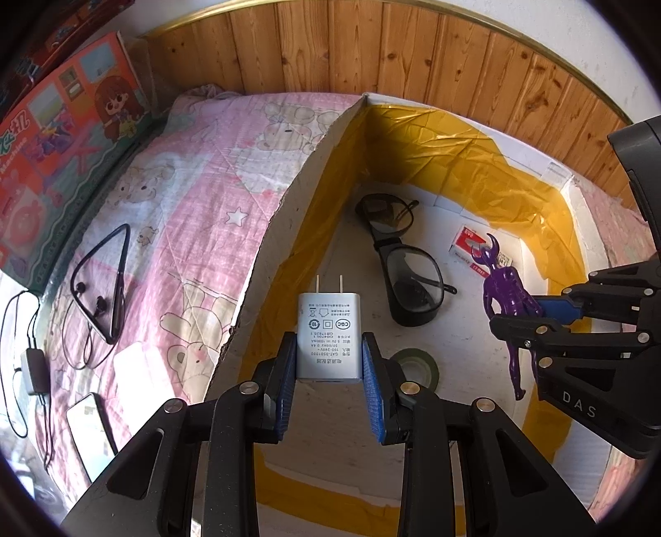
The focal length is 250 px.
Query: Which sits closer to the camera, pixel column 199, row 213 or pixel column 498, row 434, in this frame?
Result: Pixel column 498, row 434.
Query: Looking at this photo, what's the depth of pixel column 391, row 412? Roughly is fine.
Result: Around 3 inches.
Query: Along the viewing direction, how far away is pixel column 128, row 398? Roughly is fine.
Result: Around 7 inches.
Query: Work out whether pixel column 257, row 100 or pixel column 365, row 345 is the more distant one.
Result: Pixel column 257, row 100.
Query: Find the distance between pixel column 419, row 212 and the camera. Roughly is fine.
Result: Around 10 inches.
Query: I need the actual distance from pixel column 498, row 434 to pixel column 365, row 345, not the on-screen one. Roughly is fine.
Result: Around 3 inches.
